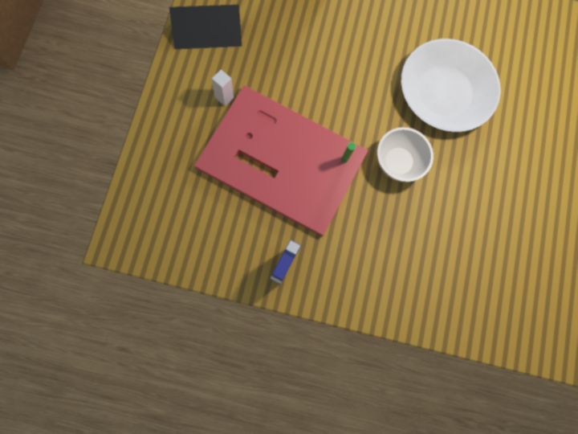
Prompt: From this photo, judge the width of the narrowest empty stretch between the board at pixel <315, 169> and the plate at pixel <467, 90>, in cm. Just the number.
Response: 8.8

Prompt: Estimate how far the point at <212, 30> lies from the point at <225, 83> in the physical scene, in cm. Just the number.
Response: 12.2

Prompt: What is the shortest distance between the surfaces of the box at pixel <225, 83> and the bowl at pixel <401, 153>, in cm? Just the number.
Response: 22.4

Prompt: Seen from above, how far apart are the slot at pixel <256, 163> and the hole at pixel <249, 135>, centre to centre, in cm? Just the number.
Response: 4.4

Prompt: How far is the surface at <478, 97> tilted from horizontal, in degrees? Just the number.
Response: 30

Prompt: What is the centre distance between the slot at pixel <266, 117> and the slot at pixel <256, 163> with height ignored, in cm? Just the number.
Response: 7.3

